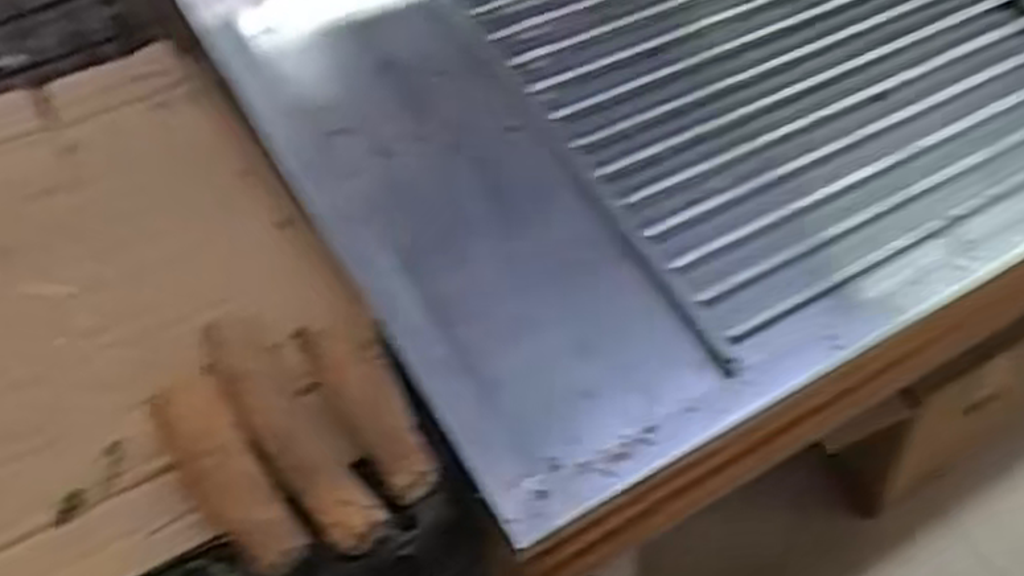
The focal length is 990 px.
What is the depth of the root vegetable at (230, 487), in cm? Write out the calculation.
Edges: (170, 385), (283, 572)
True span ≈ 15.5 cm
Span in pixels = √((283 - 170)² + (572 - 385)²) = 218 px
Depth = focal length · true span / span in pixels = 990 · 15.5 / 218 = 70.4 cm
